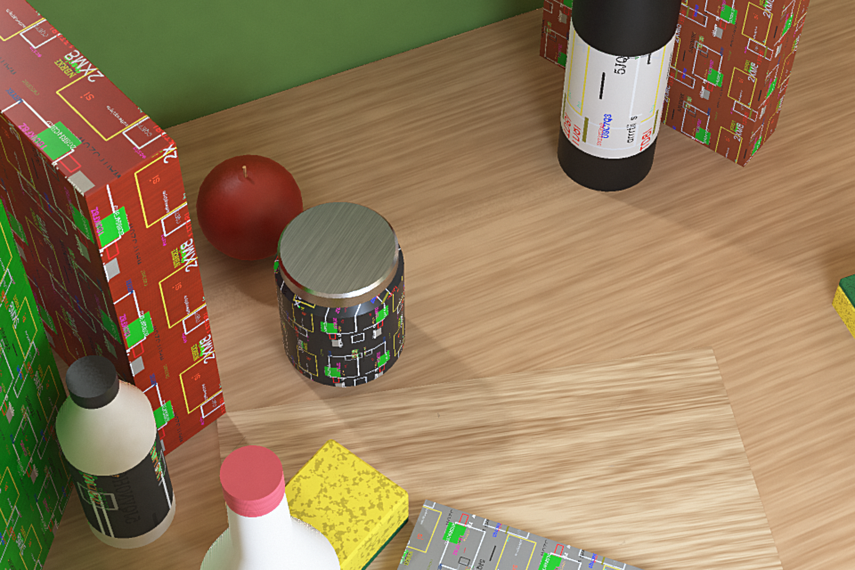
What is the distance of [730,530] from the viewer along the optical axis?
1.091 meters

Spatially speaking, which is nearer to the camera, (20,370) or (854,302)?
(20,370)

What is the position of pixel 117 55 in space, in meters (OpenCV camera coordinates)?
(-0.233, -0.173, 1.221)

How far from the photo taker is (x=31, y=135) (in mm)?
909

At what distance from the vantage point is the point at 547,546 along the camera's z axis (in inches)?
42.09

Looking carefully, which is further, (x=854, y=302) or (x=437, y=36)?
(x=437, y=36)

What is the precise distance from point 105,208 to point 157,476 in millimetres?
215

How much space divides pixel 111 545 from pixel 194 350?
0.476ft

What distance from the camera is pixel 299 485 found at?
1066mm

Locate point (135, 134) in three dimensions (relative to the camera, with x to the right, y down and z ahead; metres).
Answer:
(-0.164, -0.085, 0.910)

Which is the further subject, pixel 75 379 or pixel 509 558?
pixel 509 558

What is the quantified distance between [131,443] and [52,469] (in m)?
0.096

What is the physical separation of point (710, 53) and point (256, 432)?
43.9cm

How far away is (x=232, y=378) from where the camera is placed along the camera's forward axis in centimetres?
116.1

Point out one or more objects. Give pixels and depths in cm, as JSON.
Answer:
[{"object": "bottle", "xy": [114, 455], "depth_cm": 98.8}]

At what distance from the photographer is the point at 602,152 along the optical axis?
1227mm

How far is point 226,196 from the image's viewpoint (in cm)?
117.1

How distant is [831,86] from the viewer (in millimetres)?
1329
